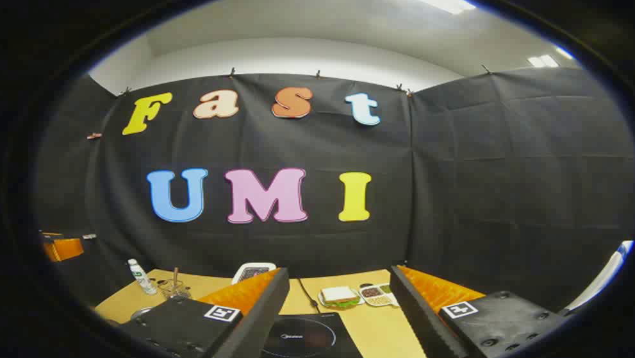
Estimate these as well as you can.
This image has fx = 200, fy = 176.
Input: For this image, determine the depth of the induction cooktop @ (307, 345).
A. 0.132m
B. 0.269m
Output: B.
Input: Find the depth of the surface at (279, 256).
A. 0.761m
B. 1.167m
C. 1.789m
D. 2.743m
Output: A.
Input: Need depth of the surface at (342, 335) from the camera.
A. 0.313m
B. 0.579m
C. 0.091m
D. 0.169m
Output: A.
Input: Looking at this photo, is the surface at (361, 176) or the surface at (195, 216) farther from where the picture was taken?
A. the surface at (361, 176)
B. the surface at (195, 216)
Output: A.
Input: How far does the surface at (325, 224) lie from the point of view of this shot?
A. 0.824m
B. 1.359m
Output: A.
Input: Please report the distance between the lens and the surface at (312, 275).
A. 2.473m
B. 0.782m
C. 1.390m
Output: B.
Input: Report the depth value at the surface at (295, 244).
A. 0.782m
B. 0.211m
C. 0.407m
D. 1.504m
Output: A.
